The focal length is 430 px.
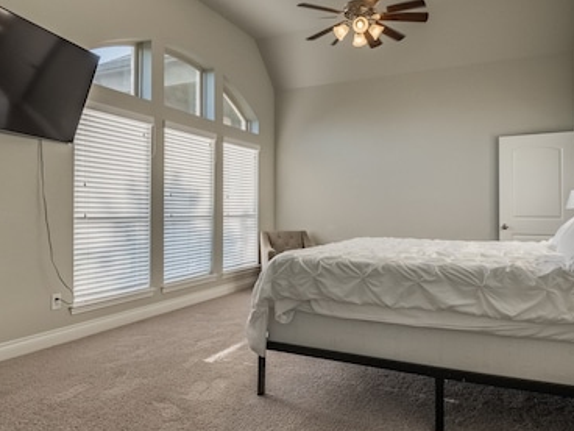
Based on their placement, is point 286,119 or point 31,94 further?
point 286,119

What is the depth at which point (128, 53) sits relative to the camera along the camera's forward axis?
4.39 meters

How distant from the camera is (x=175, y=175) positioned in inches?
191

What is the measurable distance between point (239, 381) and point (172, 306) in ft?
6.94

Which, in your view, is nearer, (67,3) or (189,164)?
(67,3)

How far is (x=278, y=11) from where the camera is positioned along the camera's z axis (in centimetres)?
522

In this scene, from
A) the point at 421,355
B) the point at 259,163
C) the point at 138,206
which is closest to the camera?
the point at 421,355

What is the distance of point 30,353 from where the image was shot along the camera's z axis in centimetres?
345

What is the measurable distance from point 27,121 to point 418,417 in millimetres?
3301

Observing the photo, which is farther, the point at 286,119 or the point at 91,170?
the point at 286,119

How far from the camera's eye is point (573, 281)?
1895mm

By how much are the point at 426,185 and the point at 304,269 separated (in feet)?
12.2

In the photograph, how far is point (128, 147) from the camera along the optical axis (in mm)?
4279

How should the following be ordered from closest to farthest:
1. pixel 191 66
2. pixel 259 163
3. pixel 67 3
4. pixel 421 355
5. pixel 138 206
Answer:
pixel 421 355 < pixel 67 3 < pixel 138 206 < pixel 191 66 < pixel 259 163

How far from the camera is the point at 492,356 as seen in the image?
6.92 ft

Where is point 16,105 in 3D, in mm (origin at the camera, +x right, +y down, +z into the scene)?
(-1922, -794, 3119)

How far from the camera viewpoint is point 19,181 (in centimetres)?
338

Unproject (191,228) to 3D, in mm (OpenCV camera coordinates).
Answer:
(-1120, 143, 5121)

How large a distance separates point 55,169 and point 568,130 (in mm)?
5518

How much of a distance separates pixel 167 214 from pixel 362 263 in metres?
2.93

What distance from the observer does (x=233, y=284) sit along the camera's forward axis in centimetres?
579

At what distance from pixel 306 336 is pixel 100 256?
92.3 inches

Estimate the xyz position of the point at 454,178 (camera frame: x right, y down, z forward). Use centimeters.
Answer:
(224, -50, 554)
